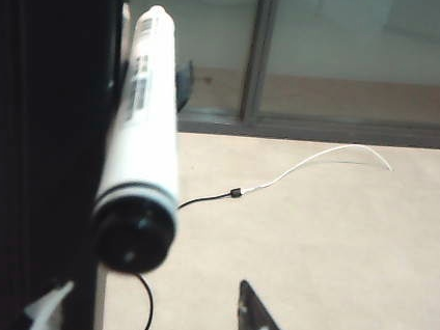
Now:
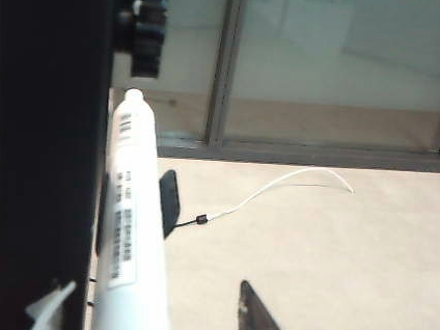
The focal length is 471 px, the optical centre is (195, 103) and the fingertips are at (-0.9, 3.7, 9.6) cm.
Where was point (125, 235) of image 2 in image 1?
[139, 93]
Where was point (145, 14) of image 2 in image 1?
out of view
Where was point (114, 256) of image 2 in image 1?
[129, 108]
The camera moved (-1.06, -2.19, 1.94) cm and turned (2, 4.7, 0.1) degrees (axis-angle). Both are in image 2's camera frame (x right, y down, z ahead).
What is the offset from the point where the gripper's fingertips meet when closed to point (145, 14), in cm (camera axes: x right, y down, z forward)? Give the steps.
Match in image 1: out of view, so can't triangulate
Depth by eye: about 9.6 cm
Right of the camera = (x - centre x) * depth / focal length = (145 - 195) * 9.6 / 471 = -1.0 cm
Down from the camera = (y - centre y) * depth / focal length = (14 - 103) * 9.6 / 471 = -1.8 cm
From the fingertips = (right, down, depth) - fingertips = (-1.0, -1.8, 9.6) - (-0.9, 3.7, 9.6) = (-0.1, -5.5, 0.0) cm
If I closed now, would that point be between the fingertips? no
